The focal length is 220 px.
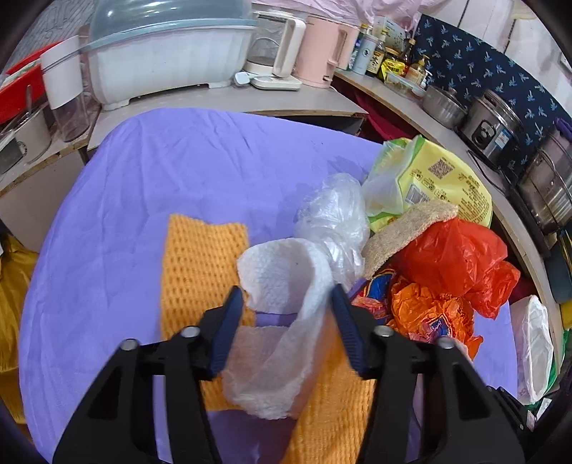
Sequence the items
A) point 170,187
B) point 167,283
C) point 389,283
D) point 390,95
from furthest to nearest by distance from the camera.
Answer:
1. point 390,95
2. point 170,187
3. point 389,283
4. point 167,283

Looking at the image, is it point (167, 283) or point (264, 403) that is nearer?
point (264, 403)

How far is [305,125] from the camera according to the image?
32.3cm

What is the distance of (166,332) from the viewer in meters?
0.108

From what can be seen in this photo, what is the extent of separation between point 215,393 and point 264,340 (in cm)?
4.7

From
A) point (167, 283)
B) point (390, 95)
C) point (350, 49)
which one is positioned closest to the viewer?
point (167, 283)

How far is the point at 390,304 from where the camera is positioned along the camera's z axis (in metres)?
0.160

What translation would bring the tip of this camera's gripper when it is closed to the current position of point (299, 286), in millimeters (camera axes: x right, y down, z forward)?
(8, 0, 5)

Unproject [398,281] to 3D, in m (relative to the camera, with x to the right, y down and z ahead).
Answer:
(0.093, 0.042, 0.163)

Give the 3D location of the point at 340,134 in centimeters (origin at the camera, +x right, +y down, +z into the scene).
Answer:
(9.1, -16.4, 33.6)

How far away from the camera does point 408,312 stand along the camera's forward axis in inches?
5.83

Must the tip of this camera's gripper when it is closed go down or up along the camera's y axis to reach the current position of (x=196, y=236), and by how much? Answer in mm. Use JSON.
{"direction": "up", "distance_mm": 32}

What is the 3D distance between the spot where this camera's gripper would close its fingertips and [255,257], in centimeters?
3.0

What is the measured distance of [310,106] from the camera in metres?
0.464

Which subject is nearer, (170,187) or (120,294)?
(120,294)

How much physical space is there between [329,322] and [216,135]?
25.3cm

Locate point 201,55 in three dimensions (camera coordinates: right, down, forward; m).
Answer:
(-0.179, -0.368, 0.321)

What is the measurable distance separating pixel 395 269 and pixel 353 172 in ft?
0.501

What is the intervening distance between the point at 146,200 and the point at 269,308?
15.0 centimetres

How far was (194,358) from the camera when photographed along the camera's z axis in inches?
2.49

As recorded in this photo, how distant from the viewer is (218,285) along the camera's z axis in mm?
137

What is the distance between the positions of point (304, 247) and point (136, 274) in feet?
0.421

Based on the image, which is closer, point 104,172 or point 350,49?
point 104,172

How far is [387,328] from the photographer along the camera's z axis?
0.250 ft

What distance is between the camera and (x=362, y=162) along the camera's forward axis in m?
0.299

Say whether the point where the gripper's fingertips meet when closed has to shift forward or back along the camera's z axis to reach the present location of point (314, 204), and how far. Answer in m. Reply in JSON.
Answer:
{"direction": "forward", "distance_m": 0.035}

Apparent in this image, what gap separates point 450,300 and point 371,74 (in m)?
0.952
